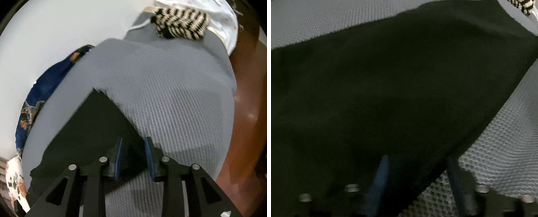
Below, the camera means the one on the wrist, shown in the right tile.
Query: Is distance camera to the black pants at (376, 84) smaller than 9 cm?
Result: No.
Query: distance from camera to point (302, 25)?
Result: From the viewpoint of this photo, point (302, 25) is 20.1 cm away.
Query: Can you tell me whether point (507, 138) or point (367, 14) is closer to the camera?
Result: Of point (507, 138) and point (367, 14), the lower depth value goes to point (507, 138).
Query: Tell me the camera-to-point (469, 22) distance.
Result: In camera coordinates, point (469, 22) has a depth of 21.7 cm.
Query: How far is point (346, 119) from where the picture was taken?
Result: Point (346, 119) is at a depth of 13.3 cm.
